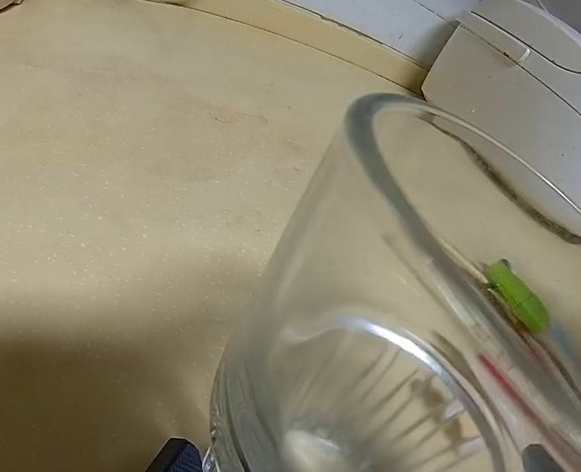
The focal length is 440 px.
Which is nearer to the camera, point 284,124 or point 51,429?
point 51,429

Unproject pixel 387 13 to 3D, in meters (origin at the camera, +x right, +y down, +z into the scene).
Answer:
(0.118, -0.313, 0.542)

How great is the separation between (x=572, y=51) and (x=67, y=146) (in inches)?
17.55

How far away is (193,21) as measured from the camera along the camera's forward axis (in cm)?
42.7

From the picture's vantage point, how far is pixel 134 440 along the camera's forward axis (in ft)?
0.375

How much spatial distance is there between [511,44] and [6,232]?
48.5 centimetres

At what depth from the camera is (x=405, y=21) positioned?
55.7 centimetres

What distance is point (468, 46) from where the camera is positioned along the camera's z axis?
48.2 cm

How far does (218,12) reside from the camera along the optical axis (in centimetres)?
47.5

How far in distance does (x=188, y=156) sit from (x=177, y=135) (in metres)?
0.021

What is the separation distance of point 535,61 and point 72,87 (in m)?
0.425

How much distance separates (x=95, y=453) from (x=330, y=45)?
0.554 metres

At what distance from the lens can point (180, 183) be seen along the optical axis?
0.215 meters

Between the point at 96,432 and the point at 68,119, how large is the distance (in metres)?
0.174

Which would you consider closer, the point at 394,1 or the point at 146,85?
the point at 146,85

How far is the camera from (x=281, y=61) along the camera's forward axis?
1.435 ft

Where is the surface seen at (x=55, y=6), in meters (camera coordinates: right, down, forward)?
(-0.226, -0.226, 0.331)

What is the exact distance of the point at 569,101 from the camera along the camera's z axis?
1.186 feet

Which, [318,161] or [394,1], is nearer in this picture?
[318,161]

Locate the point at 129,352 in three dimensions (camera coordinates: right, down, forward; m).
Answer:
(-0.054, 0.036, 0.136)

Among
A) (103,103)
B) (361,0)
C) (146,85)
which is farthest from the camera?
(361,0)

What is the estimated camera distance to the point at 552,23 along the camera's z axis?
0.379m

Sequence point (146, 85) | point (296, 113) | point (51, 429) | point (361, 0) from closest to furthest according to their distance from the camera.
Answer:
1. point (51, 429)
2. point (146, 85)
3. point (296, 113)
4. point (361, 0)
